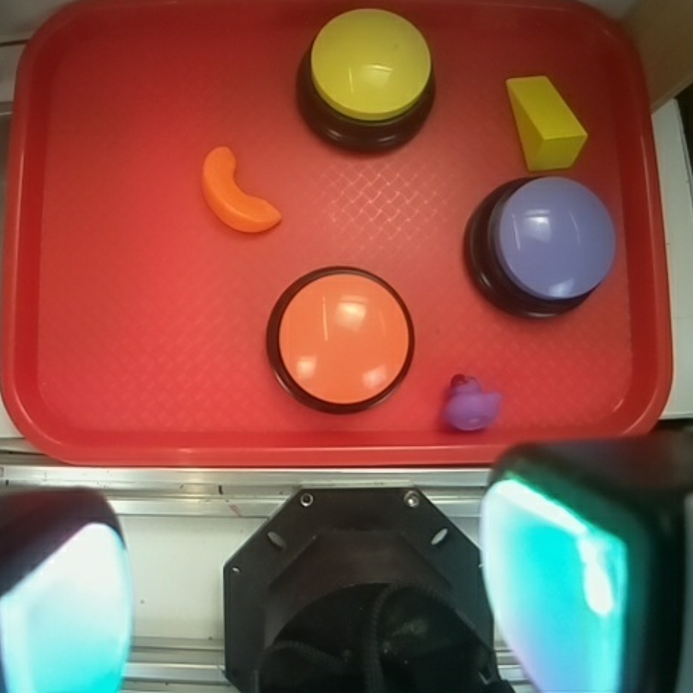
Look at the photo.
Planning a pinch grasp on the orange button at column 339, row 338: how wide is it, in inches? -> 3.3 in
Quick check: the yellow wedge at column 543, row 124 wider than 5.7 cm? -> No
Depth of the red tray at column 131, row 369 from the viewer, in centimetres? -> 30.5 cm
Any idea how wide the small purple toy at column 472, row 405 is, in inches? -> 1.3 in
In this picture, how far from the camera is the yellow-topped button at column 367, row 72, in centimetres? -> 27.7 cm
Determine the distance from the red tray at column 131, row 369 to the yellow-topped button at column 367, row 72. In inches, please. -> 9.0 in
